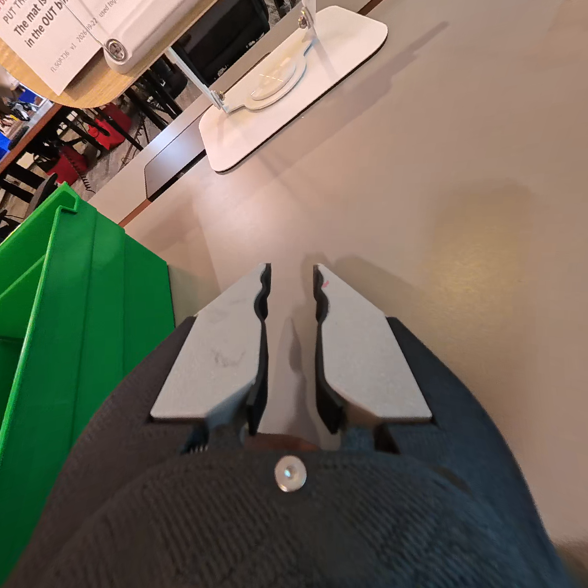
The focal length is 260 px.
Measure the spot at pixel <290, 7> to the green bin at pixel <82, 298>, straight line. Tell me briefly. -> roughly 254.4 cm
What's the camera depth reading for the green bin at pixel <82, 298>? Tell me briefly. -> 15.8 cm.
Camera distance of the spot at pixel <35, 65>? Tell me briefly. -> Roughly 18.2 cm.
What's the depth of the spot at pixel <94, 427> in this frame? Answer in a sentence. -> The camera is 6.1 cm from the spot at pixel <94, 427>.
